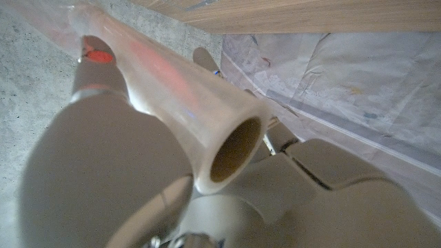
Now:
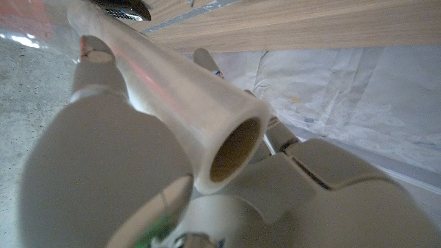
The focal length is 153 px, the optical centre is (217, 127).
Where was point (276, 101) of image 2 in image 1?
[330, 91]
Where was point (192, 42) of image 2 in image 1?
[244, 19]
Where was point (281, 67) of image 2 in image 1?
[344, 52]
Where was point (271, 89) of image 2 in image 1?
[325, 77]
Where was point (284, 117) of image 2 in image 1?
[337, 109]
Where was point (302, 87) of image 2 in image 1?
[369, 77]
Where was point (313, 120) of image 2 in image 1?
[377, 116]
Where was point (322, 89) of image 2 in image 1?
[396, 80]
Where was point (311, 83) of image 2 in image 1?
[381, 73]
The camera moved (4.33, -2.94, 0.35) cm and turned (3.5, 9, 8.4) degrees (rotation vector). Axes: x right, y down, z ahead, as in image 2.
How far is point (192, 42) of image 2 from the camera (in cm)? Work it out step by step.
Same point in image 1: (244, 19)
Lens distortion: small, but non-square pixels can throw off triangulation
Depth ~ 49.1 cm
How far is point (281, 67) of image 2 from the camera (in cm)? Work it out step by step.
Same point in image 1: (344, 52)
Lens distortion: small, but non-square pixels can throw off triangulation
Depth ~ 42.6 cm
